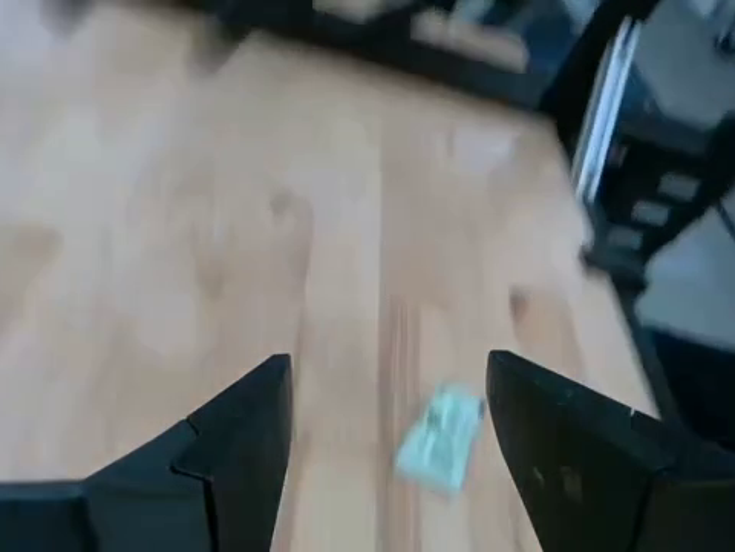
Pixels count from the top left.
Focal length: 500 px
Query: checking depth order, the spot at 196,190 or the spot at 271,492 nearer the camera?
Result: The spot at 271,492.
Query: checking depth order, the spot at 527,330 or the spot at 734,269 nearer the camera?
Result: The spot at 527,330.
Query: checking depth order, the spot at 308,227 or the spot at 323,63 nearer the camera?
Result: The spot at 308,227.
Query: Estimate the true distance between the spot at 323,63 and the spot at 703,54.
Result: About 3.975 meters.
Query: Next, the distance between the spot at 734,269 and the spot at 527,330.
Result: About 2.207 meters.
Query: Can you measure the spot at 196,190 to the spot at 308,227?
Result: About 0.077 meters.
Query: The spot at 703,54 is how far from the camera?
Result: About 3.446 meters.
